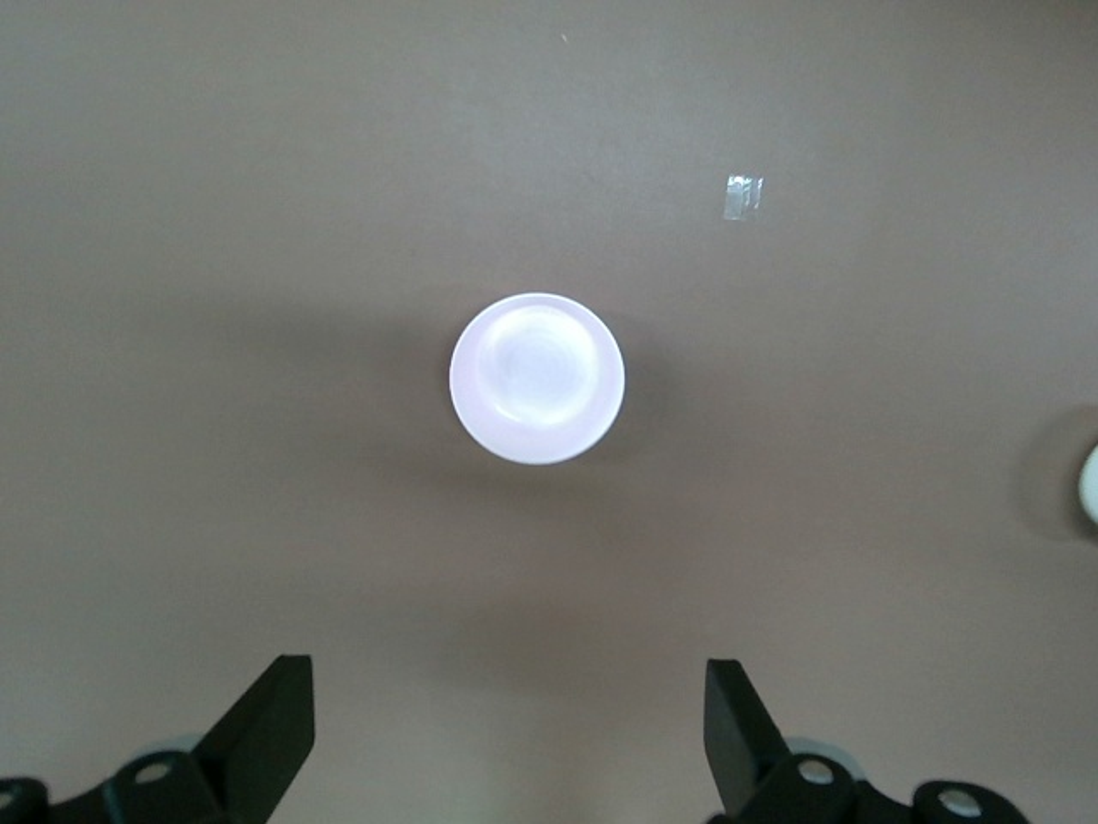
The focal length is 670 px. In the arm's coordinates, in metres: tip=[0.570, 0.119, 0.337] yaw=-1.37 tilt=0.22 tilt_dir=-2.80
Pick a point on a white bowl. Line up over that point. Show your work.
White bowl: pixel (536, 368)
Spot straight below the gripper: (525, 362)
Error right in the image ≈ 0.008 m
Error up in the image ≈ -0.006 m
Image right, in the arm's axes = (cos(yaw), sin(yaw)) = (cos(-1.37), sin(-1.37)) = (0.199, -0.980)
Image up, in the arm's axes = (-sin(yaw), cos(yaw)) = (0.980, 0.199)
Move = error right × image right + error up × image up = 0.008 × (0.199, -0.980) + (-0.006) × (0.980, 0.199) = (-0.004, -0.009) m
Target = tip + move = (0.570, 0.119) + (-0.004, -0.009) = (0.566, 0.110) m
Distance to move = √((-0.004)² + (-0.009)²) = 0.010 m
Lined up to begin with (within 0.02 m)? 0.010 < 0.02, so yes
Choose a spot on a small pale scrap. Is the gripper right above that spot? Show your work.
Small pale scrap: pixel (745, 189)
Spot straight below the gripper: (525, 362)
Error right in the image ≈ 0.159 m
Error up in the image ≈ 0.120 m
Image right, in the arm's axes = (cos(yaw), sin(yaw)) = (cos(-1.37), sin(-1.37)) = (0.199, -0.980)
Image up, in the arm's axes = (-sin(yaw), cos(yaw)) = (0.980, 0.199)
Move = error right × image right + error up × image up = 0.159 × (0.199, -0.980) + 0.120 × (0.980, 0.199) = (0.149, -0.132) m
Target = tip + move = (0.570, 0.119) + (0.149, -0.132) = (0.719, -0.013) m
Distance to move = √(0.149² + (-0.132)²) = 0.199 m
Lined up (within 0.02 m)? 0.199 ≥ 0.02, so no
